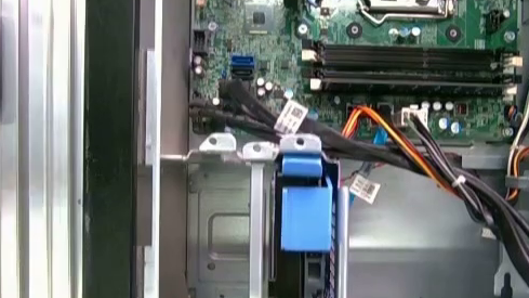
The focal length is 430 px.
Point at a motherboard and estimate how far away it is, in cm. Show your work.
Position in the image: (334, 12)
Endpoints: (194, 27), (517, 27)
Size in the image = 517 - 194 = 323 px
True size ~ 24.5 cm
Depth = focal length * true size / size in the image = 430 * 24.5 / 323 = 32.6 cm
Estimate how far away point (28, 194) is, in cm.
33.2
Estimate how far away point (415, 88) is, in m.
0.298
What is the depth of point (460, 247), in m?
0.344
